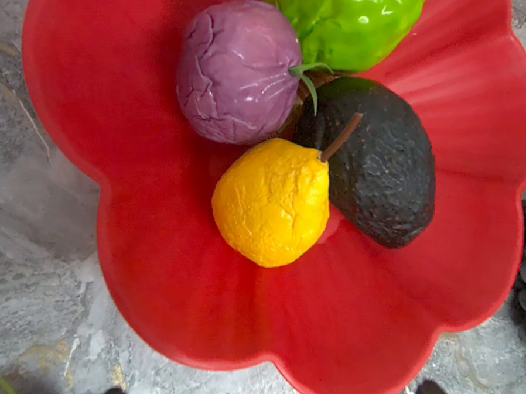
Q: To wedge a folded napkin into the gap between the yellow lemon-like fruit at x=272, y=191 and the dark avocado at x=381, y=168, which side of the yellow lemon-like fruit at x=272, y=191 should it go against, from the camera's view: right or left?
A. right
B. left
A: A
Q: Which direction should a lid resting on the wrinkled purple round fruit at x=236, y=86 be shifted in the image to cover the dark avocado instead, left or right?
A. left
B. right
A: B
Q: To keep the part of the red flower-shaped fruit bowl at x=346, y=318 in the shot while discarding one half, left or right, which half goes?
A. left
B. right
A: A
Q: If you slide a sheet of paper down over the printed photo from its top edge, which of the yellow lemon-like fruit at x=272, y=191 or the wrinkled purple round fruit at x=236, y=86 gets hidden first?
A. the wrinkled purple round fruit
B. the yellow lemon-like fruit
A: A
